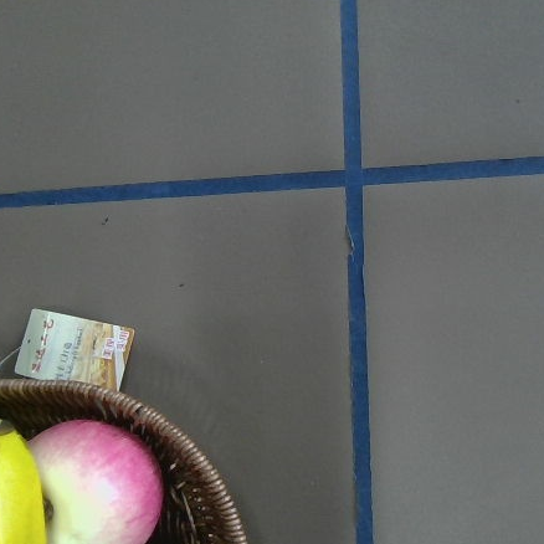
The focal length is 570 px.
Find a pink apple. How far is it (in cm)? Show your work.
Position in the image: (86, 493)
Edges: (50, 504), (162, 484)
Size in pixels = √((162 − 50)² + (504 − 484)²) = 114 px
Real size ≈ 5.6 cm
Distance from the camera = focal length × real size / size in pixels = 570 × 5.6 / 114 = 28.0 cm
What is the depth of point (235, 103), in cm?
35.3
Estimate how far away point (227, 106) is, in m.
0.353
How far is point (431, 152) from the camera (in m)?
0.336
